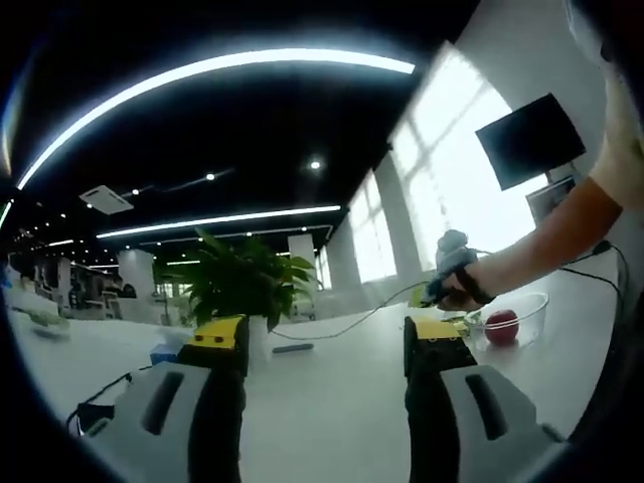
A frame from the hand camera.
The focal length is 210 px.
Question: Tell me which of pixel [400, 246] and pixel [164, 248] is more distant from the lens.
Answer: pixel [164, 248]

Question: Of pixel [367, 86] and pixel [411, 253], which has the smaller depth?
Answer: pixel [367, 86]

Question: What's the z-distance of pixel [263, 214] from the camera? Measure in cm. Leave out the unit.
Answer: 417

Question: How far back from the lens is pixel [237, 207]? Measure in cm. Leave out the unit.
Answer: 397

Question: Tell me how far into the scene pixel [364, 100] sits, measured from the camera. Measure in cm. Leave out the unit.
Answer: 226

Question: Let me check the distance from pixel [263, 214] to pixel [400, 246]. Measure in cm. Leave out the unit.
Answer: 276

